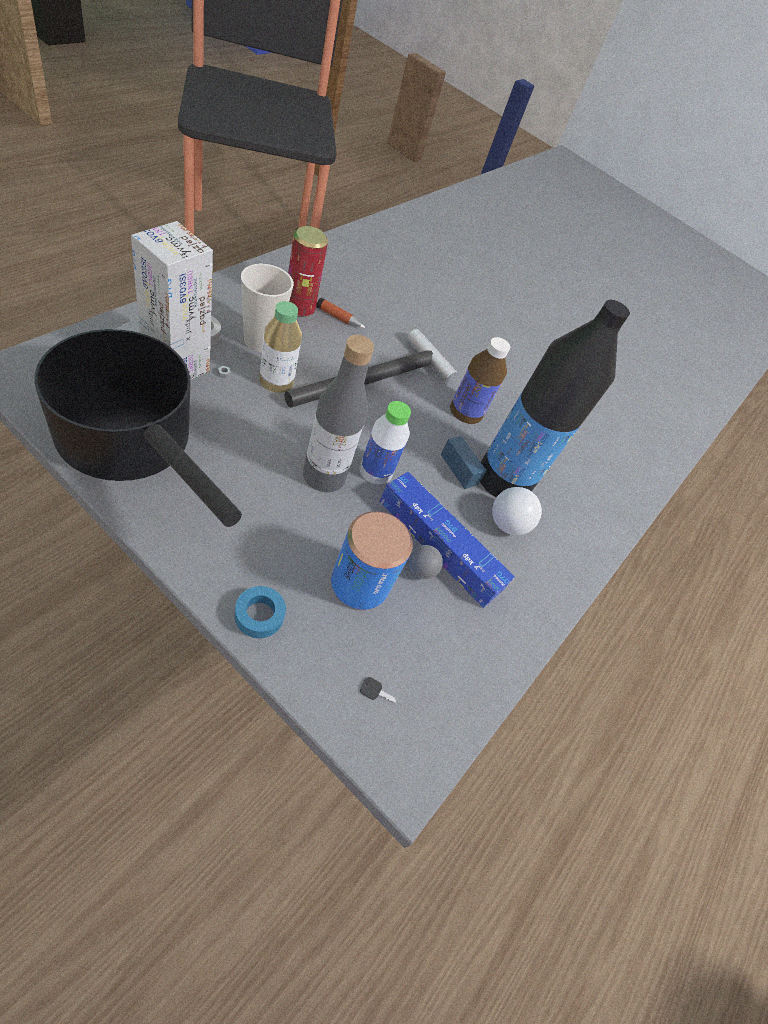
> Give me the depth of the pot near 123,398. (in inches)
32.4 inches
> does the box near 175,291 sit further than 60 inches away from the lens
no
> What is the depth value of point 568,135 in inches?
66.8 inches
> Distance from camera: which is greater, point 582,810 or point 423,538?
point 582,810
> Note to self: check how much farther point 219,338 is from the camera than the bottle near 386,444. (in inches)
5.8 inches
> Which one is more distant from the lens: point 53,398 or point 68,103?
point 68,103
> From the camera, how far is point 513,188 in inches?
58.5 inches
